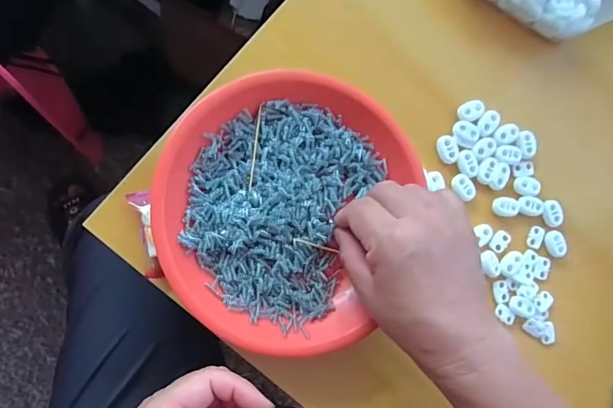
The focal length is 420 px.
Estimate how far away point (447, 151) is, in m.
0.329
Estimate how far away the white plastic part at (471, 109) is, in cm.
33.1
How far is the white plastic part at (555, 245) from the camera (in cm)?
34.3
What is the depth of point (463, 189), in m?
0.330
